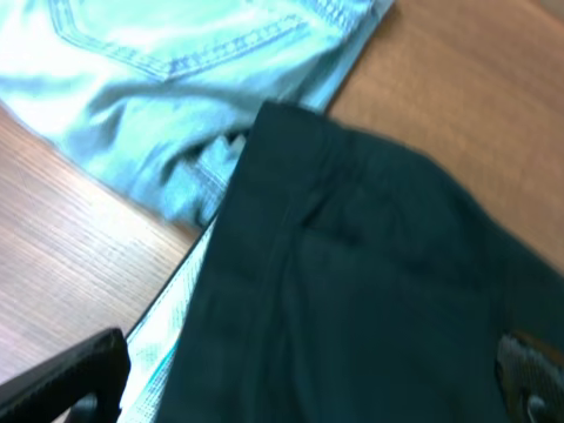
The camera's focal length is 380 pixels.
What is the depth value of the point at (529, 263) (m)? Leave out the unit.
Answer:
0.262
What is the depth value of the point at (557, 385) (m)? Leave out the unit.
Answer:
0.068
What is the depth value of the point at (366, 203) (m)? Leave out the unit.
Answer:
0.251
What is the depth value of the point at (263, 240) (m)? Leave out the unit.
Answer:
0.229
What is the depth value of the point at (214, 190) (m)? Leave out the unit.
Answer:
0.207
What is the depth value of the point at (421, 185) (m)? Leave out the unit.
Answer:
0.261
